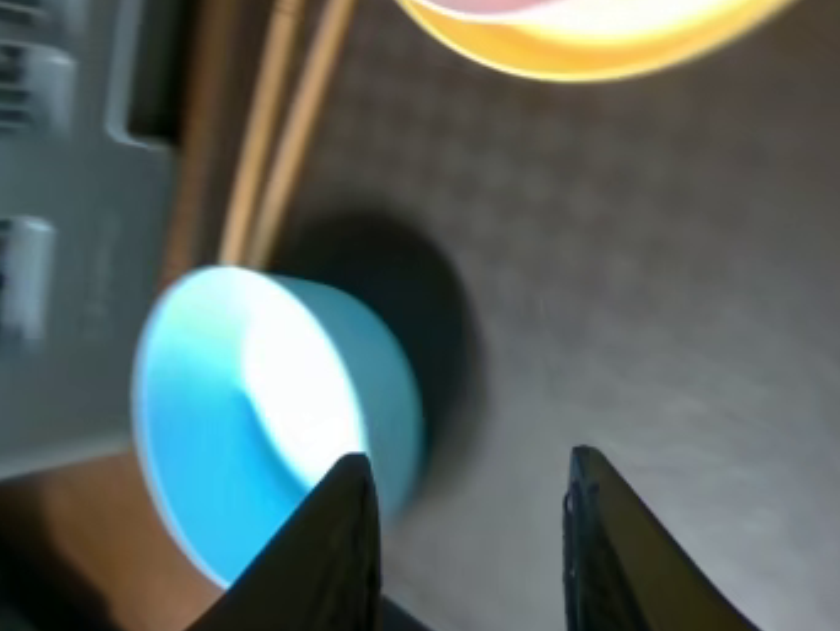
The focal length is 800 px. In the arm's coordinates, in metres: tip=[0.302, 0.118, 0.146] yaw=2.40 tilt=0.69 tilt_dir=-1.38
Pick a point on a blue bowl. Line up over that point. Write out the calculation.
Blue bowl: pixel (273, 374)
Going straight down, the gripper lands at: (764, 337)
Gap right in the image ≈ -0.194 m
Gap up in the image ≈ -0.035 m
Image right, in the arm's axes = (cos(yaw), sin(yaw)) = (cos(2.40), sin(2.40)) = (-0.737, 0.675)
Image up, in the arm's axes = (-sin(yaw), cos(yaw)) = (-0.675, -0.737)
Move = gap right × image right + gap up × image up = -0.194 × (-0.737, 0.675) + (-0.035) × (-0.675, -0.737) = (0.167, -0.105) m
New position = tip + move = (0.302, 0.118) + (0.167, -0.105) = (0.469, 0.013) m
Distance to move = √(0.167² + (-0.105)²) = 0.197 m
Lined up before the move (within 0.02 m)? 0.197 ≥ 0.02, so no
